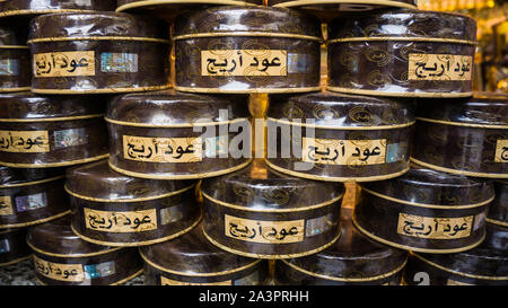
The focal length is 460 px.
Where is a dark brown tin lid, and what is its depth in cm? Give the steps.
Position in the image: (342, 110)
Opposite edges: (269, 107), (413, 113)
Size in the image = sqrt((413 - 269)^2 + (113 - 107)^2) = 144 px
Actual size ≈ 9.9 cm
Depth = focal length * actual size / size in the image = 460 * 9.9 / 144 = 31.6 cm
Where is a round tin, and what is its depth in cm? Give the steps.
Position in the image: (402, 53)
Opposite edges: (329, 53), (474, 54)
Size in the image = sqrt((474 - 329)^2 + (54 - 53)^2) = 145 px
Actual size ≈ 10.1 cm
Depth = focal length * actual size / size in the image = 460 * 10.1 / 145 = 32.0 cm
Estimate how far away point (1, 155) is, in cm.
36.8
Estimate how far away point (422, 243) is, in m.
0.340
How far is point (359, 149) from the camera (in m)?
0.317
